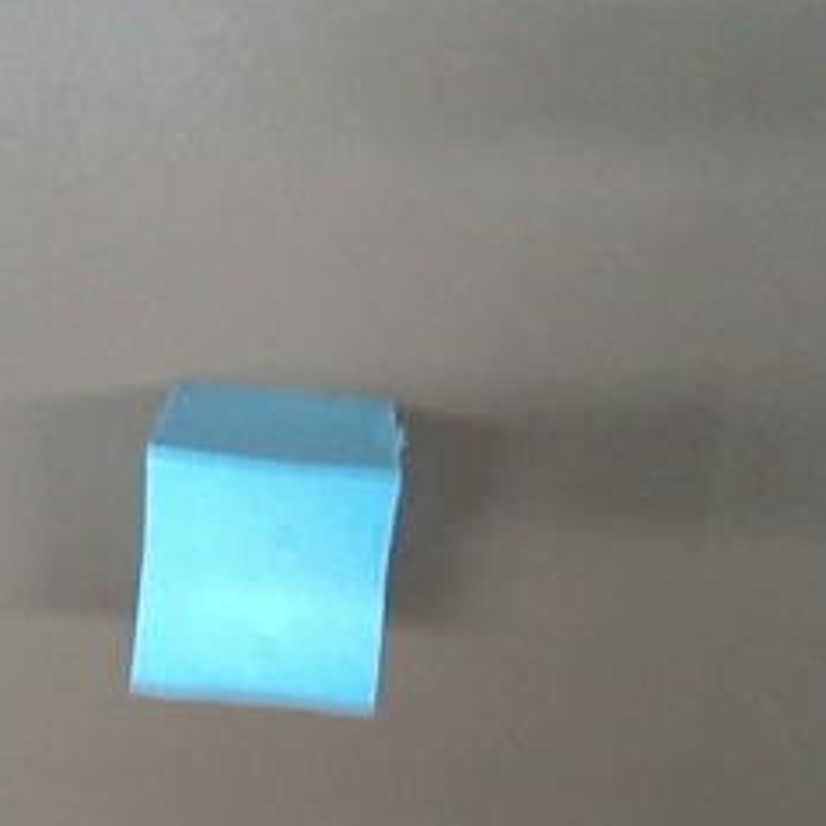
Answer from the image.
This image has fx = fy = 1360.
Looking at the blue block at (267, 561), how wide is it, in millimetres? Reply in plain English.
roughly 58 mm
